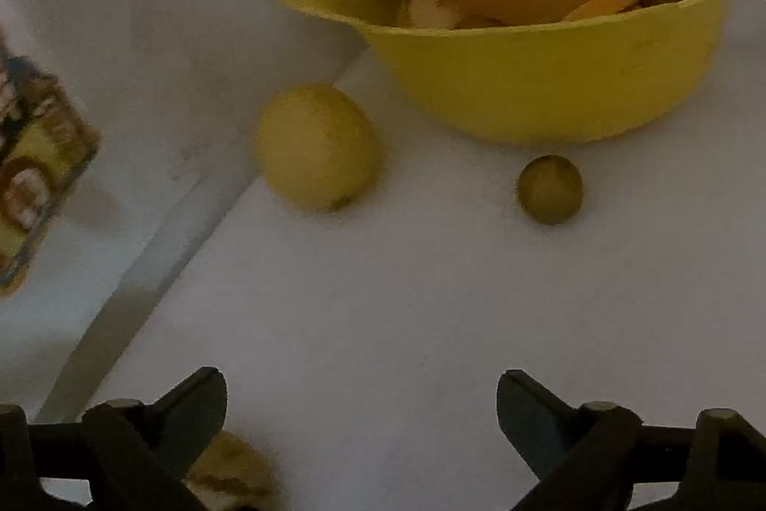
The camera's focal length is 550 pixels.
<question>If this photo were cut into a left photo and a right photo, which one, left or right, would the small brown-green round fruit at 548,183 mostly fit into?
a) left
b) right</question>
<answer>b) right</answer>
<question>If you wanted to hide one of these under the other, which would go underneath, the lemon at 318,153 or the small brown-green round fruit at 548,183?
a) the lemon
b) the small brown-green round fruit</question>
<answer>b) the small brown-green round fruit</answer>
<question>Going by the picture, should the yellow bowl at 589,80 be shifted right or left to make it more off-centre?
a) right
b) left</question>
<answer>a) right</answer>
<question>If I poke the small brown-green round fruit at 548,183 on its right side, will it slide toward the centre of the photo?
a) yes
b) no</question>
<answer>a) yes</answer>
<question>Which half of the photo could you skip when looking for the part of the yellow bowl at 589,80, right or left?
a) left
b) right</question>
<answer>a) left</answer>
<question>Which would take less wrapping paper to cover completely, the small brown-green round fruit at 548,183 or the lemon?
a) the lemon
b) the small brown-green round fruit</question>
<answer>b) the small brown-green round fruit</answer>
